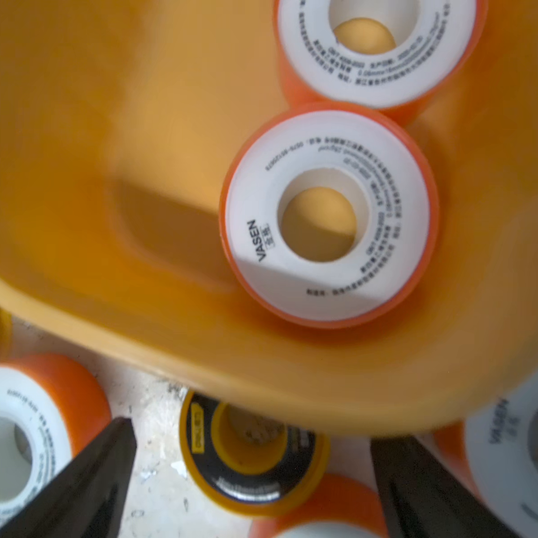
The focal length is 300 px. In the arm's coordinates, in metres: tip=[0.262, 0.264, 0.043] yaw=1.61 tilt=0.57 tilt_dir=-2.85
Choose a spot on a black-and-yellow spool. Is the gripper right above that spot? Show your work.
Black-and-yellow spool: pixel (249, 461)
Spot straight below the gripper: (244, 428)
Offset right in the picture ≈ -0.001 m
Offset up in the picture ≈ -0.019 m
Picture right, in the arm's axes = (cos(yaw), sin(yaw)) = (cos(1.61), sin(1.61)) = (-0.039, 0.999)
Picture up, in the arm's axes = (-sin(yaw), cos(yaw)) = (-0.999, -0.039)
Move = offset right * picture right + offset up * picture up = -0.001 * (-0.039, 0.999) + (-0.019) * (-0.999, -0.039) = (0.019, 0.000) m
New position = tip + move = (0.262, 0.264) + (0.019, 0.000) = (0.281, 0.264) m
Distance to move = sqrt(0.019^2 + 0.000^2) = 0.019 m
Lined up (within 0.02 m)? 0.019 < 0.02, so yes
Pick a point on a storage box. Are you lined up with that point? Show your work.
Storage box: pixel (60, 154)
Spot straight below the gripper: (244, 428)
Offset right in the picture ≈ -0.070 m
Offset up in the picture ≈ 0.090 m
Picture right, in the arm's axes = (cos(yaw), sin(yaw)) = (cos(1.61), sin(1.61)) = (-0.039, 0.999)
Picture up, in the arm's axes = (-sin(yaw), cos(yaw)) = (-0.999, -0.039)
Move = offset right * picture right + offset up * picture up = -0.070 * (-0.039, 0.999) + 0.090 * (-0.999, -0.039) = (-0.087, -0.073) m
New position = tip + move = (0.262, 0.264) + (-0.087, -0.073) = (0.175, 0.191) m
Distance to move = sqrt((-0.087)^2 + (-0.073)^2) = 0.114 m
Lined up (within 0.02 m)? 0.114 >= 0.02, so no
